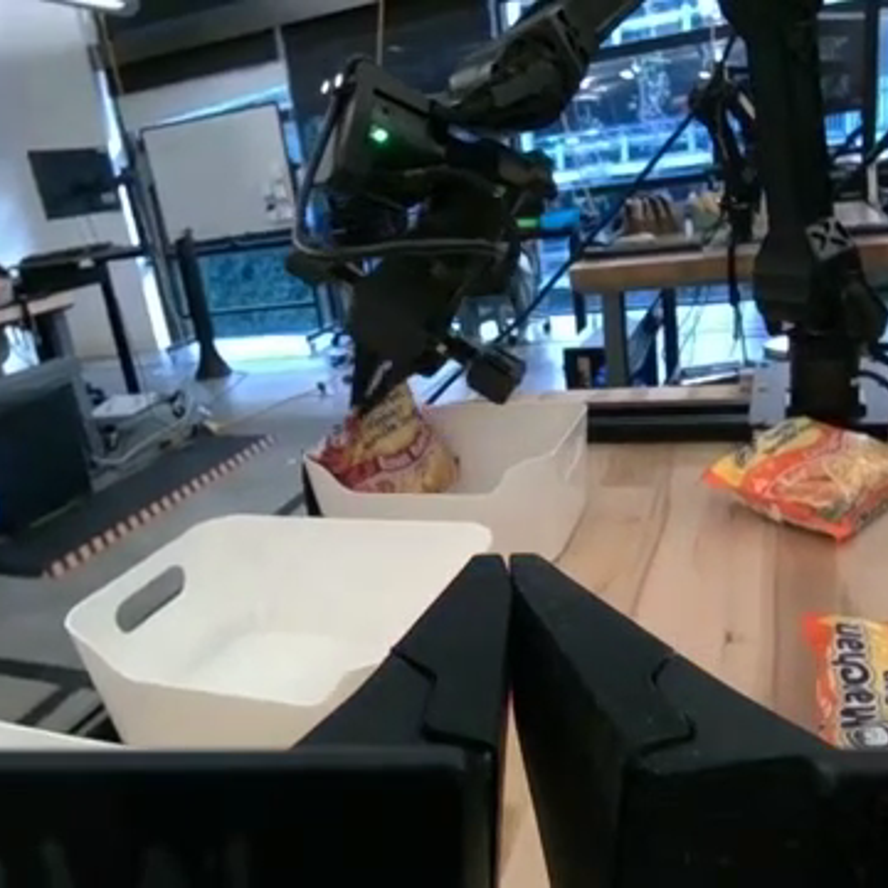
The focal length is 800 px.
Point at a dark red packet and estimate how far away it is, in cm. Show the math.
Location: (388, 450)
Opposite edges: (350, 487), (435, 427)
Span in pixels = sqrt((435 - 350)^2 + (487 - 427)^2) = 104 px
Real span ≈ 8.3 cm
Distance = focal length * real span / span in pixels = 800 * 8.3 / 104 = 63.8 cm
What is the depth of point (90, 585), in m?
2.778
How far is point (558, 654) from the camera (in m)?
0.076
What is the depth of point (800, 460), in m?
0.581
